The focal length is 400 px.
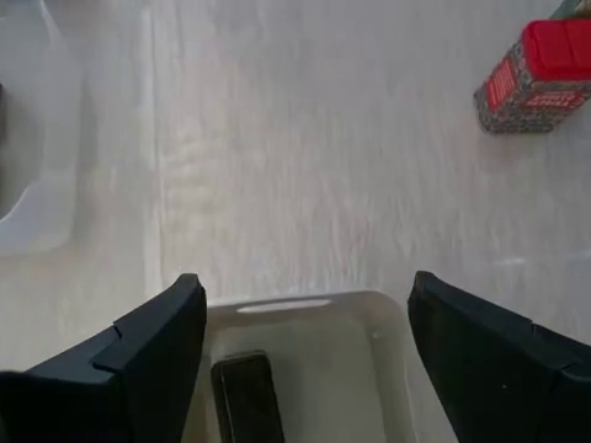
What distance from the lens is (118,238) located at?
30.6 cm

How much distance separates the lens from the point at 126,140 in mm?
332

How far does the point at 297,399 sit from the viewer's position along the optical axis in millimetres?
277

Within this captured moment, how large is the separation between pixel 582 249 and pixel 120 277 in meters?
0.365

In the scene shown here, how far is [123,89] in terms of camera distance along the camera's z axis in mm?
347

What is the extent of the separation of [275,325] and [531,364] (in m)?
0.238

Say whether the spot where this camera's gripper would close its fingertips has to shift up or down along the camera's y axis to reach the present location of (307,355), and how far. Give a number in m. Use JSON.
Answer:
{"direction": "down", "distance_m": 0.076}

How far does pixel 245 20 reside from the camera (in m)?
0.379

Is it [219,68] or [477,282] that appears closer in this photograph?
[477,282]

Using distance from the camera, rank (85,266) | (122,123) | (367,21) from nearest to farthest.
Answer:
(85,266) < (122,123) < (367,21)

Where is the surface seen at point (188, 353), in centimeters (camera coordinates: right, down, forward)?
(-2.4, 3.0, 8.7)

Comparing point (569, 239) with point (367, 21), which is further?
point (367, 21)

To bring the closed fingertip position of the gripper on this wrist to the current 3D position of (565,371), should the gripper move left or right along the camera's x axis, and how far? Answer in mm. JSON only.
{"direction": "right", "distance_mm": 36}

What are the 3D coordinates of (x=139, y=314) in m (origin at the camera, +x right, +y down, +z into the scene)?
(-0.031, 0.019, 0.078)

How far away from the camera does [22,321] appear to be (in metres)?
0.281

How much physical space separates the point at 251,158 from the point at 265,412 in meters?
0.203

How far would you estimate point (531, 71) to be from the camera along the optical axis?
0.955ft

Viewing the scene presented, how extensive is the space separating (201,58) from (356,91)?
0.145m

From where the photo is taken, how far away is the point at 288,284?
30.4cm

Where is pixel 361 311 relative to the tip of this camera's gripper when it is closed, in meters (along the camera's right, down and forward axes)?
(0.041, 0.041, 0.161)

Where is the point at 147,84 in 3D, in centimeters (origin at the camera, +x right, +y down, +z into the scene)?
(-13.4, -12.4, 35.1)

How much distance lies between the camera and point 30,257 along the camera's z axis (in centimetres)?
29.5

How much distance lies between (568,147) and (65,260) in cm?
42.8

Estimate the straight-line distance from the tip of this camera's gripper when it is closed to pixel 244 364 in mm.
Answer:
114

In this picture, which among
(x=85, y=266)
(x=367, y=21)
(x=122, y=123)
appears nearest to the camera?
(x=85, y=266)

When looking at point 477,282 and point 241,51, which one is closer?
point 477,282

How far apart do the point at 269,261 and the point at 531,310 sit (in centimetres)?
20.2
